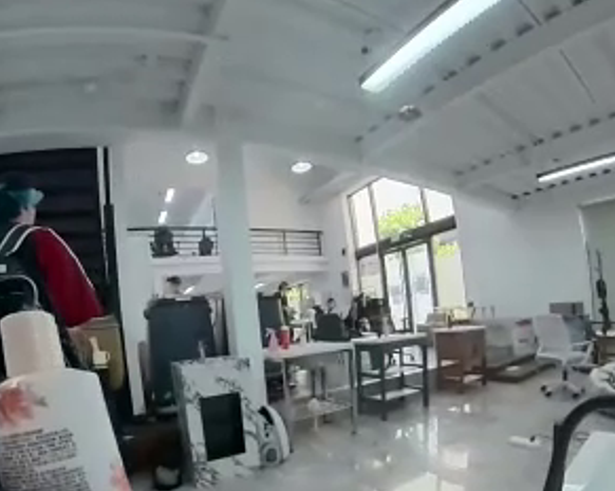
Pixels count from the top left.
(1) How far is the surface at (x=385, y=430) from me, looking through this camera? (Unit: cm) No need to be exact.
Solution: It's 262 centimeters away.
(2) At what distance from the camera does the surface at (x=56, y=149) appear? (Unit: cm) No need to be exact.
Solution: The surface at (x=56, y=149) sits about 245 centimeters away.
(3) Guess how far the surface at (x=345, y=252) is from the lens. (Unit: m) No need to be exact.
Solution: 6.56 meters or so.
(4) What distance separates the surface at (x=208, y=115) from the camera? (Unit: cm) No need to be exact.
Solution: 291 centimeters from the camera.
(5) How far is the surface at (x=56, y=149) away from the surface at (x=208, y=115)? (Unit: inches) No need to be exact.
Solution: Just about 56 inches.
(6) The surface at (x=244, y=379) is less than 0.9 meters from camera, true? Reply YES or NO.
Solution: NO.
